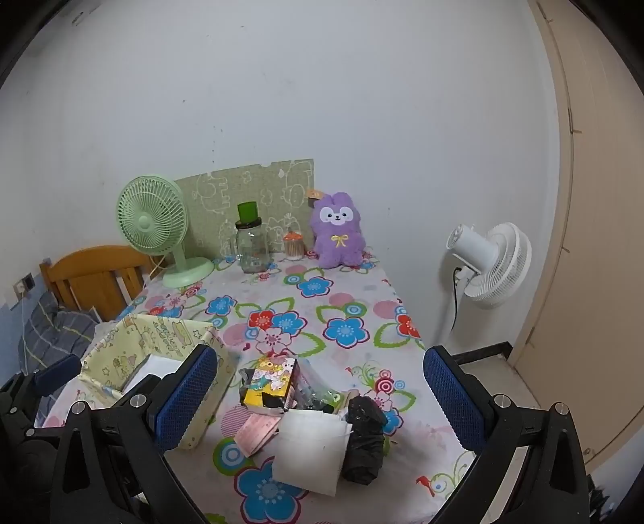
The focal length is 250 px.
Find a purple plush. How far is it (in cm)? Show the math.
Location: (338, 232)
Opposite edges: (313, 234), (360, 228)
Span in pixels = √((360 − 313)² + (234 − 228)²) = 47 px
Actual span ≈ 13.0 cm
Distance from the camera = focal length × actual span ÷ span in pixels = 250 × 13.0 ÷ 47 = 69.1 cm
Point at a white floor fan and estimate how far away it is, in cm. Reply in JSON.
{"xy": [487, 262], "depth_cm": 61.8}
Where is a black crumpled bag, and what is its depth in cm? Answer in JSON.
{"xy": [364, 435], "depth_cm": 22.5}
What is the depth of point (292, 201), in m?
0.725
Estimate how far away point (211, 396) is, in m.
0.279
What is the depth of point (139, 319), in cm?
33.7
